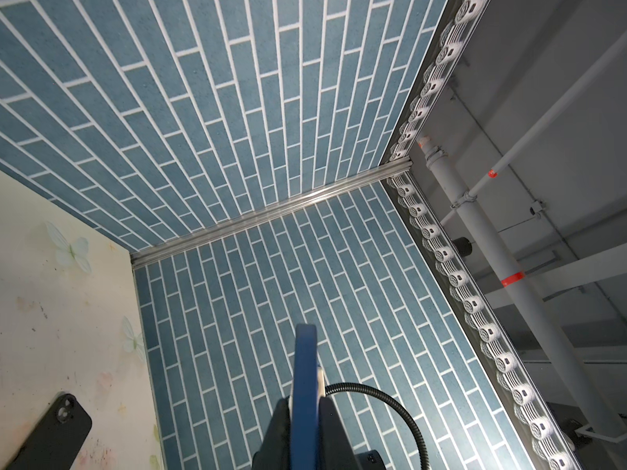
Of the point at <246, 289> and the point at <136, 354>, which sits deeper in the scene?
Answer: the point at <246, 289>
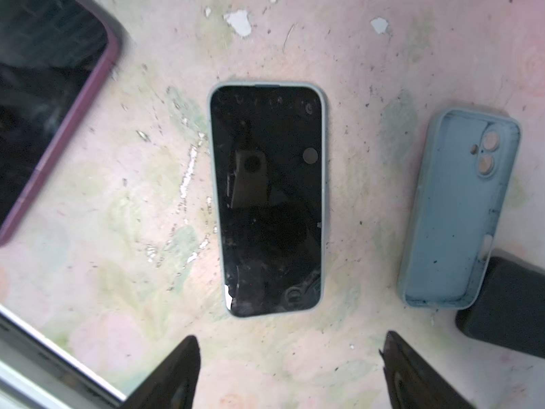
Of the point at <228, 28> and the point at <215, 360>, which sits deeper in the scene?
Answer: the point at <215, 360>
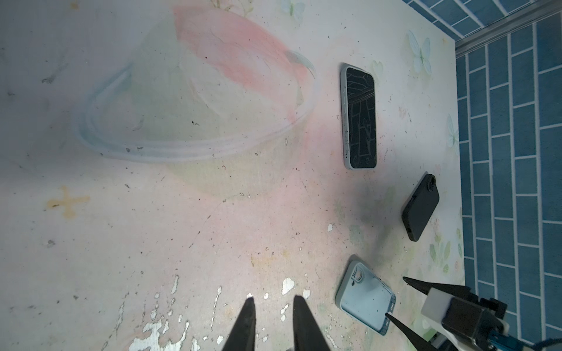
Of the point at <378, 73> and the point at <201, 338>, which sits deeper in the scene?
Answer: the point at <378, 73>
